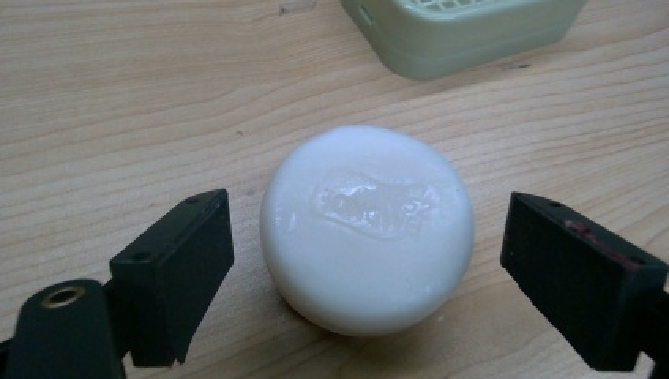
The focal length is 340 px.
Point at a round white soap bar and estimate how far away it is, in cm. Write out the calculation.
Location: (366, 226)
Edges: (261, 230), (472, 230)
Apparent span = 472 - 261 = 211 px
True span ≈ 6.0 cm
Depth = focal length · true span / apparent span = 340 · 6.0 / 211 = 9.7 cm
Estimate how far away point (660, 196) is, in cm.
14.9
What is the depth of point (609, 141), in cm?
16.2
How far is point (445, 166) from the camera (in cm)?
10.4
